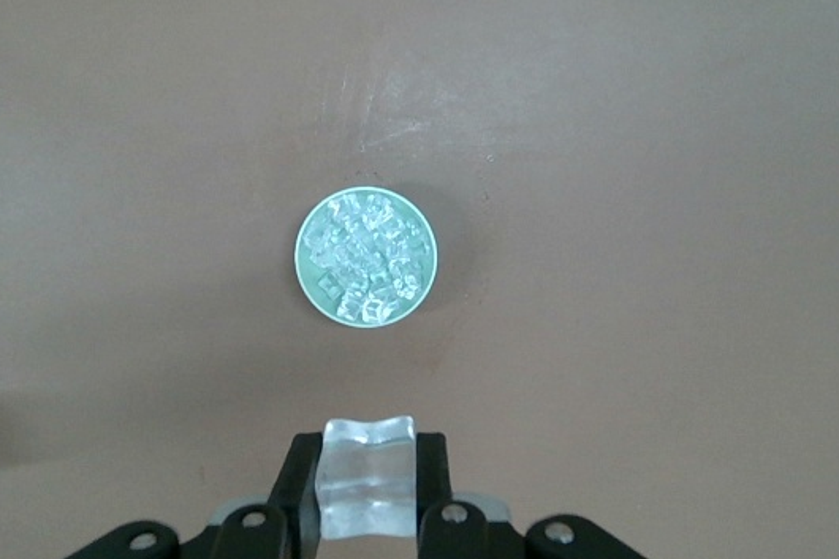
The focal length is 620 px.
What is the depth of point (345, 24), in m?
0.60
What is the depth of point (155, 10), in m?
0.60
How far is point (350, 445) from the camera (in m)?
0.15
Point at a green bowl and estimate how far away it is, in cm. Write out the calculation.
Location: (366, 258)
Edges: (295, 258), (437, 258)
Size in pixels = 437 - 295 = 142 px
Physical size: about 13.5 cm
Depth = focal length * physical size / size in pixels = 620 * 13.5 / 142 = 58.9 cm
